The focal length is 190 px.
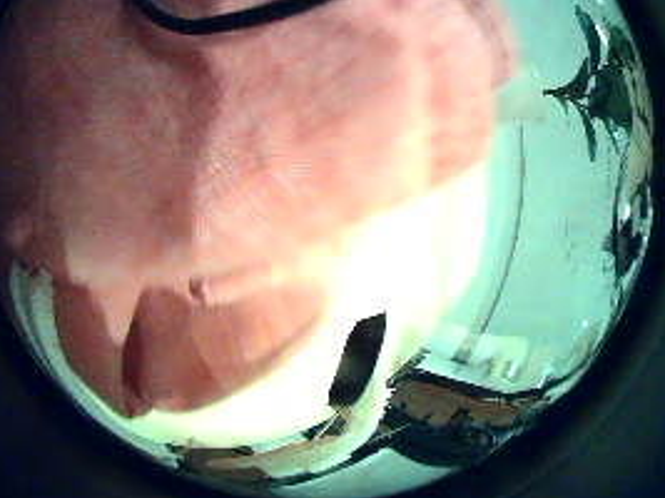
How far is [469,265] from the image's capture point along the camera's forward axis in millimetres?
532

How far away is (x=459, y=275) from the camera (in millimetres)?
455

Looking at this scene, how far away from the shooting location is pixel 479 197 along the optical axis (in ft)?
1.45

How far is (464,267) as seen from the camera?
1.565 feet

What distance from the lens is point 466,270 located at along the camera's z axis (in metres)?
0.52

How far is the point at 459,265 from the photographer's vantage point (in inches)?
16.57

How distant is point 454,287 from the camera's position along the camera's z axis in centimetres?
45.0

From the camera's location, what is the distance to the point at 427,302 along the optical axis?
0.32 meters
